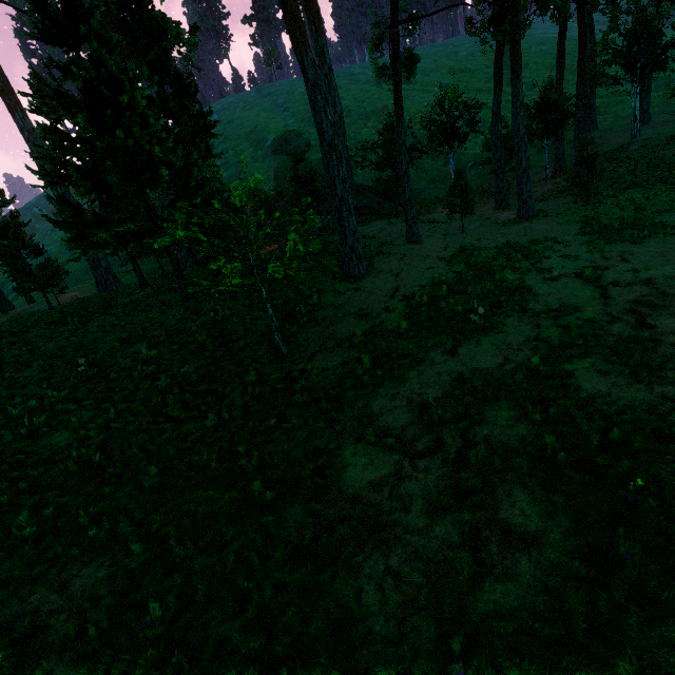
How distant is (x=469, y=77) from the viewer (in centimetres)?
5906

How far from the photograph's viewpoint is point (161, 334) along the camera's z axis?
43.3 ft

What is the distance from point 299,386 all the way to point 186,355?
5.17 m

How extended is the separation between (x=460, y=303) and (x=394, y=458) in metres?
6.91

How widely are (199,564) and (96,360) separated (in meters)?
10.6

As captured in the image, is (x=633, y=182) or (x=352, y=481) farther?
(x=633, y=182)

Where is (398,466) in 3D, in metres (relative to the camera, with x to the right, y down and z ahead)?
(1.08, 2.31, 6.03)

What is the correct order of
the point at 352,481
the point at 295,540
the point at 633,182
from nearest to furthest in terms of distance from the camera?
the point at 295,540
the point at 352,481
the point at 633,182

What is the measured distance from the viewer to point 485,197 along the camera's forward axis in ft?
99.1

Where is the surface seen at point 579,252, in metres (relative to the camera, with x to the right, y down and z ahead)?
(10.66, -3.74, 14.87)

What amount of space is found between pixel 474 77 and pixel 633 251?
6264 centimetres

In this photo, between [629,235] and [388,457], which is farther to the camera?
[629,235]

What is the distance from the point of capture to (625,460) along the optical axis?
4691 millimetres

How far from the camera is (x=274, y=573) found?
4.78m

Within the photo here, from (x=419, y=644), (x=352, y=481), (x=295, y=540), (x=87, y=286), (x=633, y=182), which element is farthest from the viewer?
(x=87, y=286)

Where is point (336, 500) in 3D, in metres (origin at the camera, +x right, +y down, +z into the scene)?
(-0.01, 2.77, 5.75)

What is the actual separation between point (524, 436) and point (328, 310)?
8.94m

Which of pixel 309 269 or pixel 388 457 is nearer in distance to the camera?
pixel 388 457

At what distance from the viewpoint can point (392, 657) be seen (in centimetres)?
358

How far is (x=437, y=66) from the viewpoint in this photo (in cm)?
6531

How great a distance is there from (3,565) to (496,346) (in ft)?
37.8

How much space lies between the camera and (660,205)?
1897cm

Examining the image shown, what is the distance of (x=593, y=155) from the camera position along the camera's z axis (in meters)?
19.3
